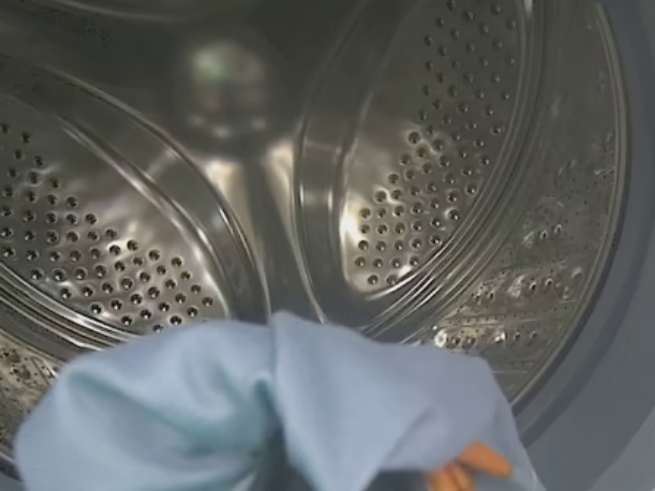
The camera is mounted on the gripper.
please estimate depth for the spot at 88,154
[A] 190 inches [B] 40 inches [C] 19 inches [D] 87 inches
[C] 19 inches
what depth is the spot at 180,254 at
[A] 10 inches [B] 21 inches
[B] 21 inches
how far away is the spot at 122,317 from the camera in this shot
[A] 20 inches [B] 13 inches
[A] 20 inches
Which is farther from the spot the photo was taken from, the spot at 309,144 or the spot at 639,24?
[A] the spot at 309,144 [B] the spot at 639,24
[A] the spot at 309,144
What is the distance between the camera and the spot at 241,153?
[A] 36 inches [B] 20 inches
[B] 20 inches
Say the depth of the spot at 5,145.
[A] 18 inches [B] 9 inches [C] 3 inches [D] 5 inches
[A] 18 inches
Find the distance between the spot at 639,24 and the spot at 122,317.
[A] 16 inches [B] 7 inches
[A] 16 inches
